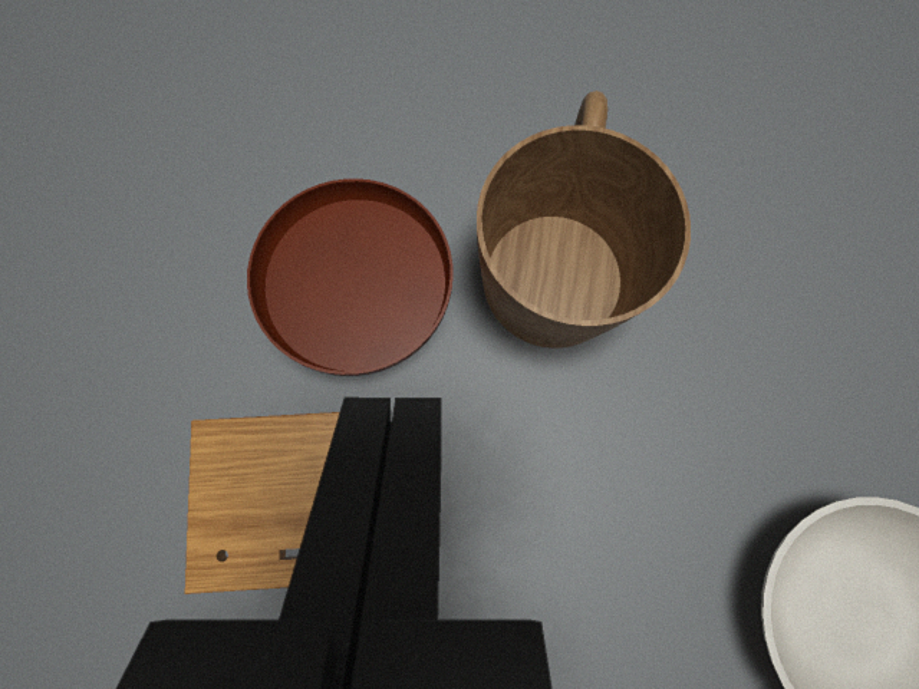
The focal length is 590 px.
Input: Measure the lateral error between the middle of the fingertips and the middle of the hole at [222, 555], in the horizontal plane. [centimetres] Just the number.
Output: 9.5
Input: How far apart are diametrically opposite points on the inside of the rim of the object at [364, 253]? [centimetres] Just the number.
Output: 9.1
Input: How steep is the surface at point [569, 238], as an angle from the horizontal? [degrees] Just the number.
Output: 0
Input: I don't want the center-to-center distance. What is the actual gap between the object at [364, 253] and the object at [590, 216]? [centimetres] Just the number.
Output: 1.3
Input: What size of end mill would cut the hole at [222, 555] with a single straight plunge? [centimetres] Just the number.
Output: 0.5
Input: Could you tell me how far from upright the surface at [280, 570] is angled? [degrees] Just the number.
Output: 90
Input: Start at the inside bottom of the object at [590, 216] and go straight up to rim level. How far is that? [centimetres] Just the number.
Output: 6.6
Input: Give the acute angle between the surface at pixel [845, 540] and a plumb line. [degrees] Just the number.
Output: 57
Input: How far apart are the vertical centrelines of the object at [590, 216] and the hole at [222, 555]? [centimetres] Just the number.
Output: 19.3
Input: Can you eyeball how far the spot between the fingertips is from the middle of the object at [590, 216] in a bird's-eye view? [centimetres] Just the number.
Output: 10.4
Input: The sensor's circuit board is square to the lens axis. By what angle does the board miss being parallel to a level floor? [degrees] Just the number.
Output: 12
